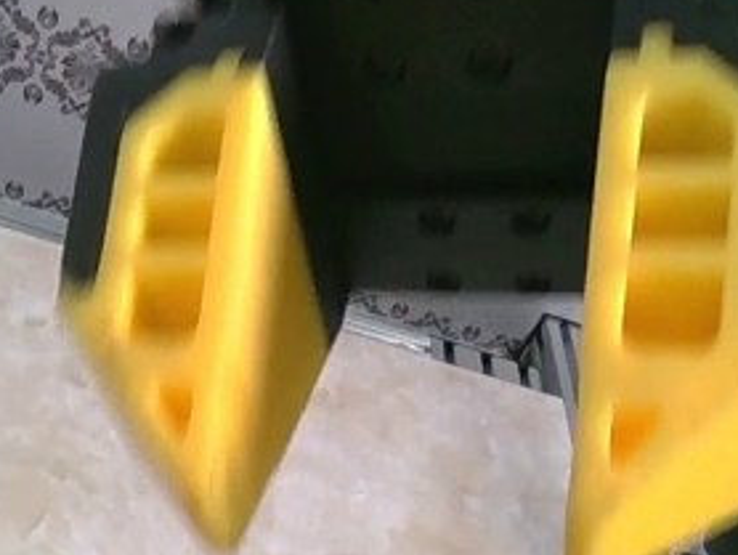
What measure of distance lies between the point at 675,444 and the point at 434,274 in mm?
84

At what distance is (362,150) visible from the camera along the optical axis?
18.2 centimetres

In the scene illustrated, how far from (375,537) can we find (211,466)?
18.22 inches

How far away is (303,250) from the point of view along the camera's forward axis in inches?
6.59

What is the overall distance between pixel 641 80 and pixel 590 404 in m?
0.042

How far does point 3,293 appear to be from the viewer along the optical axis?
607 millimetres

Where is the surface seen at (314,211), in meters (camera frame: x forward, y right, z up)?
(0.174, -0.009, 0.011)

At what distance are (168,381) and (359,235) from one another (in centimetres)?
7.0

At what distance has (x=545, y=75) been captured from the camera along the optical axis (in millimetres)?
166

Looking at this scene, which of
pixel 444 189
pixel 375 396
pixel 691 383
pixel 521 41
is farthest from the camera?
pixel 375 396

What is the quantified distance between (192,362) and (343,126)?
62 millimetres

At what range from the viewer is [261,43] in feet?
0.501

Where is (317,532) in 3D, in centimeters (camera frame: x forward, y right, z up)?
(55.6, -2.8, -13.8)

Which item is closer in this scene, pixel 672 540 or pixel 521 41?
pixel 672 540

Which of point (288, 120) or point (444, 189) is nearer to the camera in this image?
point (288, 120)

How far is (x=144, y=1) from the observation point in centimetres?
67.0

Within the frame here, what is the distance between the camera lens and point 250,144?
5.63 inches

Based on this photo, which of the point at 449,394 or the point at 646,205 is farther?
the point at 449,394

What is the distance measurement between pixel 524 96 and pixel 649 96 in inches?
1.47

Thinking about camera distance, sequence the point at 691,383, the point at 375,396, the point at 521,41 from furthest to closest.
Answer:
1. the point at 375,396
2. the point at 521,41
3. the point at 691,383

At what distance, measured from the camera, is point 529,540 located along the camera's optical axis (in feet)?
2.020

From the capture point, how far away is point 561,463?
2.237ft

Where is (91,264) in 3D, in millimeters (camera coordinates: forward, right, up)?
(138, -37, 2)
